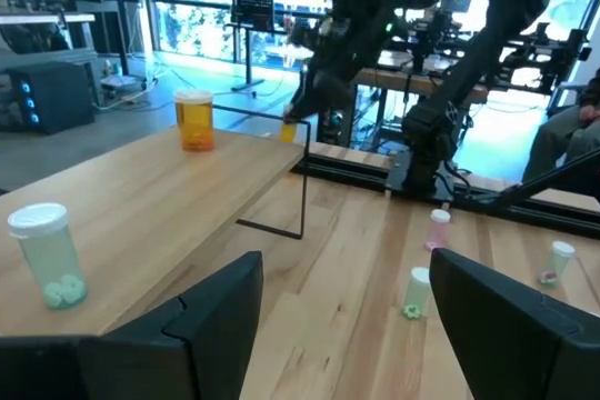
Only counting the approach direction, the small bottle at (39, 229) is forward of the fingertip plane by 8.3 cm.
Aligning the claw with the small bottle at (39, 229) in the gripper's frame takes 16.2 cm to the left and 2.6 cm down.
